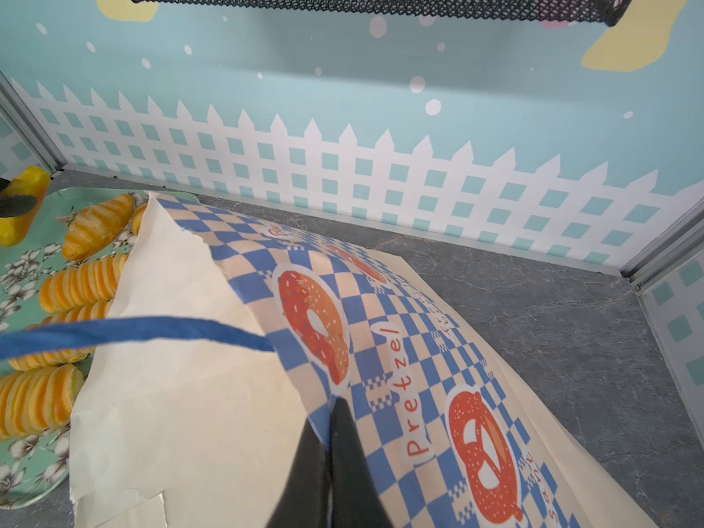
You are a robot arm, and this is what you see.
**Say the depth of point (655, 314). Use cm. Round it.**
52 cm

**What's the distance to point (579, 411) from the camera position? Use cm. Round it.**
39 cm

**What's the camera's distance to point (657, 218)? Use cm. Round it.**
47 cm

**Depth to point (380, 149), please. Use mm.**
474 mm

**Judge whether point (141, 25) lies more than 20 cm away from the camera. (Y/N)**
Y

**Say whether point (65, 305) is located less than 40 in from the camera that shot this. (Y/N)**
Y

